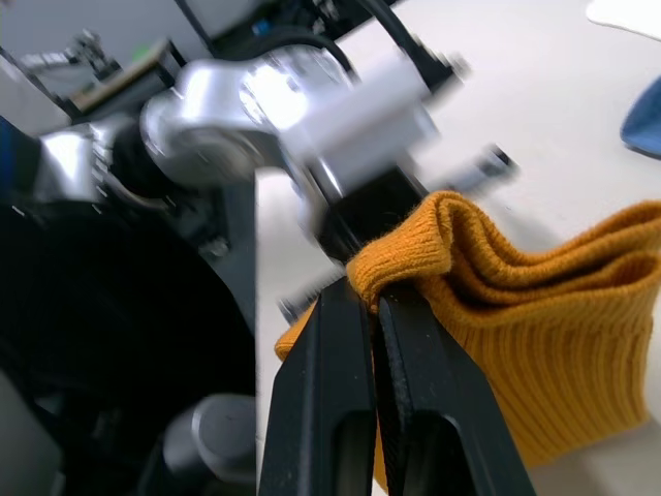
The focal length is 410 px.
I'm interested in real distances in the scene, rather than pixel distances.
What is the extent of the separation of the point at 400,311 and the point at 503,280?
0.03 meters

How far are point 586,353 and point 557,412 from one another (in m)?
0.03

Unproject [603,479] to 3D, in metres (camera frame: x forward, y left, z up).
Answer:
(0.140, -0.096, -0.082)

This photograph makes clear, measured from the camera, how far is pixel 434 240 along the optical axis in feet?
0.26

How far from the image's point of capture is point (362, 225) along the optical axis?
0.461 feet

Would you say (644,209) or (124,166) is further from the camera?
(124,166)

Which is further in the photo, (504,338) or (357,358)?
(504,338)

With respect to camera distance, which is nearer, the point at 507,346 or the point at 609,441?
the point at 507,346

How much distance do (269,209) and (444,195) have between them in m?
0.29

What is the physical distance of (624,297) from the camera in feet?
0.28

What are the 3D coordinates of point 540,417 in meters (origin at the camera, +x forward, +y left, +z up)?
(0.118, -0.062, -0.051)

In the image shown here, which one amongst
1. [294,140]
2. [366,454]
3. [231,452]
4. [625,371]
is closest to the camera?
[366,454]

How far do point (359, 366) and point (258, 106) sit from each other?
15.0 centimetres

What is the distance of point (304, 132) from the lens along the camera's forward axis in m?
0.14

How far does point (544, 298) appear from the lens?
0.09 meters

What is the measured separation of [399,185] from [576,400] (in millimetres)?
85

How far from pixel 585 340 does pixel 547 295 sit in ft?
0.08

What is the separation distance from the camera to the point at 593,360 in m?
0.11

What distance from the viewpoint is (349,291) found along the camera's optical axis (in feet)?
0.27

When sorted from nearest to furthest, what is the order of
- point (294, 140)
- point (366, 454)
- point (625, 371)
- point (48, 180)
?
point (366, 454), point (625, 371), point (294, 140), point (48, 180)

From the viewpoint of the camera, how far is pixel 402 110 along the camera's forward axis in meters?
0.13

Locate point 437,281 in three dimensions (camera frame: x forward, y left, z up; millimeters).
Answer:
(86, -23, -8)

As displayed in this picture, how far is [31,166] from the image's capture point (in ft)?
0.87
